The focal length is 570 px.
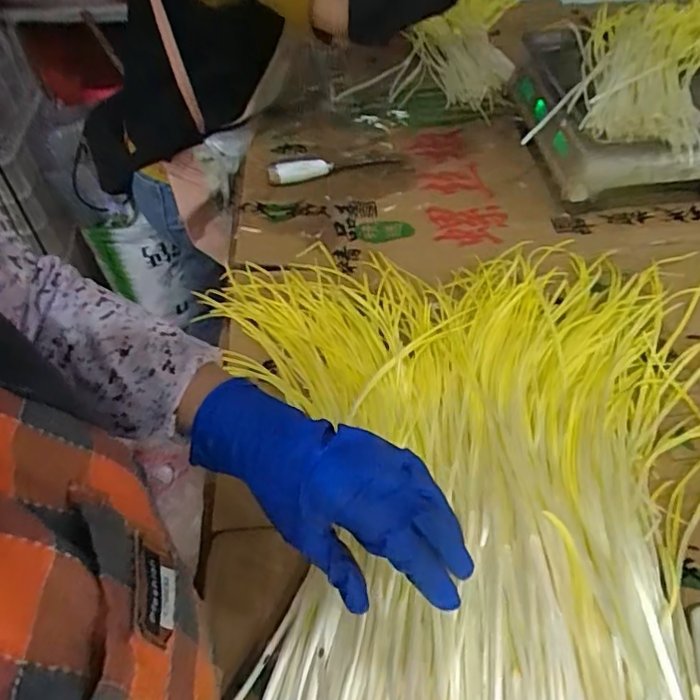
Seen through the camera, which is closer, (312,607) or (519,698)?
(519,698)

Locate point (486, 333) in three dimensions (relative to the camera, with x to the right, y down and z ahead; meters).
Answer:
(0.135, -0.016, 0.570)

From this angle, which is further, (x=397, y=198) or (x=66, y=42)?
(x=66, y=42)

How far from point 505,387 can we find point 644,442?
0.427ft

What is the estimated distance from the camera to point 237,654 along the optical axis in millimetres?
418

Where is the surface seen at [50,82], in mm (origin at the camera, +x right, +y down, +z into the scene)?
(-740, -661, 1419)

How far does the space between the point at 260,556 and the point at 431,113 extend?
757mm

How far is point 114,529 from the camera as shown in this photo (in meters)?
0.246

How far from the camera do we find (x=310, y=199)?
2.542 ft

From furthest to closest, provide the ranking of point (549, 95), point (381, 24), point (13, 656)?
point (549, 95) > point (381, 24) > point (13, 656)

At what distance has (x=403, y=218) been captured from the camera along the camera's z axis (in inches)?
29.72

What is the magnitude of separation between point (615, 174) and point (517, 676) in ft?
1.957

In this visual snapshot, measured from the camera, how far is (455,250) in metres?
0.721

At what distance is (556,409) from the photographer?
498 mm

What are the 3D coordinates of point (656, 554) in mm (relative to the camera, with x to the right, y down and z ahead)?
(236, 157, 441)

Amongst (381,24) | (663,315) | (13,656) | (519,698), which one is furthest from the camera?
(381,24)

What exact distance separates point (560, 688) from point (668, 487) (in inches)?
8.91

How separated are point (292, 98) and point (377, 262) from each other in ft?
1.290

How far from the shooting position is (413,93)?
0.979m

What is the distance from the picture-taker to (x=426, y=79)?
1047mm

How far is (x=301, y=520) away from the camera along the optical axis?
348mm

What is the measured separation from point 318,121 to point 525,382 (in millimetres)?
605

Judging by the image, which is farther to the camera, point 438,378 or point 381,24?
point 381,24
